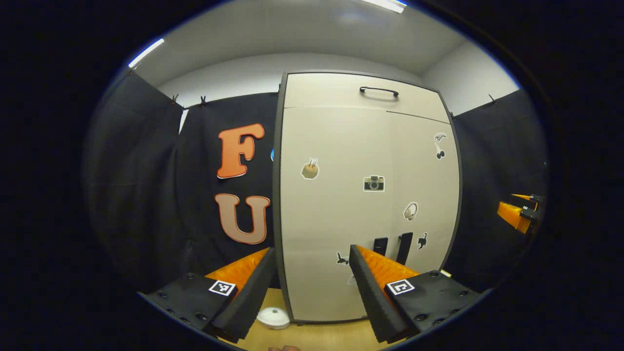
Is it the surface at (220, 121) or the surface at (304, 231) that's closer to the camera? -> The surface at (304, 231).
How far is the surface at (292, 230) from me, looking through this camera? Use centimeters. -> Around 33.0 cm.
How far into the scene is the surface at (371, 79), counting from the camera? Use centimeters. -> Around 37.0 cm.
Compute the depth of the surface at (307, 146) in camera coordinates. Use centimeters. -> Around 34.8 cm.
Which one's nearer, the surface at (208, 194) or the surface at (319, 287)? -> The surface at (319, 287).
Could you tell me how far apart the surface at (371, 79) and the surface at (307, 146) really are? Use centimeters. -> Around 33.6 cm.
